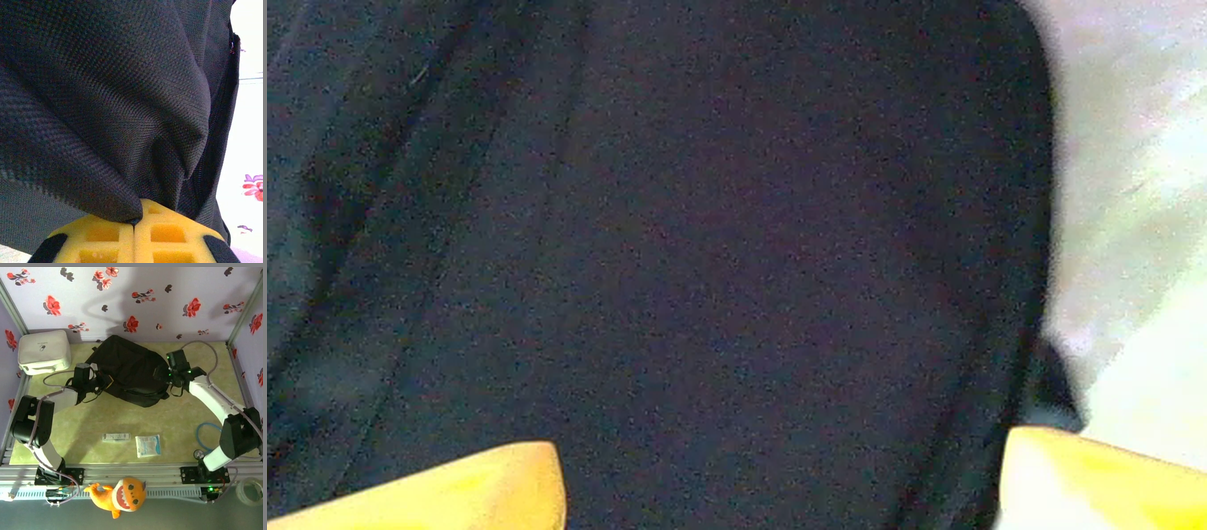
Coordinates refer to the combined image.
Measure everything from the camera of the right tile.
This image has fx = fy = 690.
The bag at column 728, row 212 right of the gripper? no
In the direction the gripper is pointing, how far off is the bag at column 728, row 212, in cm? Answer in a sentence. To be level with the bag at column 728, row 212, the gripper must still advance 11.7 cm.
